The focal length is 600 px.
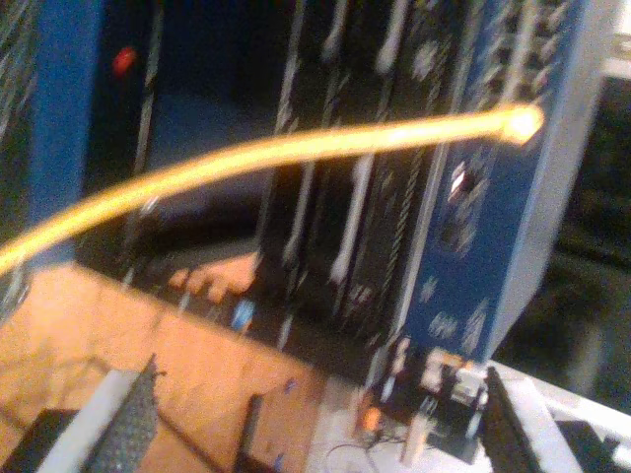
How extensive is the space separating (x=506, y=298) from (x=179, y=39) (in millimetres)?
248

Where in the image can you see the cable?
(297,148)

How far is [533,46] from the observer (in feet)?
0.876

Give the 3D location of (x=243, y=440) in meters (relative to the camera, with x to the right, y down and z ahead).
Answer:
(-0.242, 0.629, 1.838)

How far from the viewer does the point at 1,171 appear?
0.893 ft

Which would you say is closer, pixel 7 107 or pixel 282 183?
pixel 7 107

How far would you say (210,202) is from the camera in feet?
1.512

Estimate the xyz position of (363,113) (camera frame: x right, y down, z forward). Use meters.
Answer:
(0.020, -0.059, 0.295)

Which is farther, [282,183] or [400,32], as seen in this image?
[282,183]

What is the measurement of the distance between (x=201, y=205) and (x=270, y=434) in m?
1.696

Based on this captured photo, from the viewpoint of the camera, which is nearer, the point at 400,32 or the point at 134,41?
the point at 400,32

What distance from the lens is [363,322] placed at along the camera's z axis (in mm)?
315

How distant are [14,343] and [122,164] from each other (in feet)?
2.430

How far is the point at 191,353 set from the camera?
1441 millimetres

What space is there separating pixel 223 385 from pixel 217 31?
53.48 inches

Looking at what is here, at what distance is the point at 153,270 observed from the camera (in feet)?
1.311

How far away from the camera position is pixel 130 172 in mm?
385

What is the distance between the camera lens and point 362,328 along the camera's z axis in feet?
1.037
